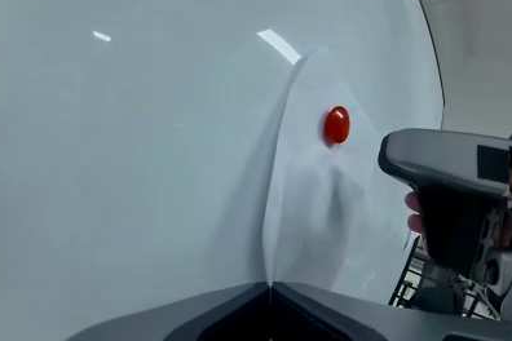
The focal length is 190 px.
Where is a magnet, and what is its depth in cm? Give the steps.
Pixel: (336, 125)
Endpoints: (336, 107), (336, 144)
Size in the image = 144 − 107 = 37 px
Real size ≈ 2.7 cm
Depth = focal length × real size ÷ size in the image = 190 × 2.7 ÷ 37 = 13.9 cm
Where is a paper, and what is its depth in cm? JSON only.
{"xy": [309, 198], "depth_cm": 14.3}
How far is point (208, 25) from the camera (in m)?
0.075
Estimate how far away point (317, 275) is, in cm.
17.0
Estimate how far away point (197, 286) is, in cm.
10.0
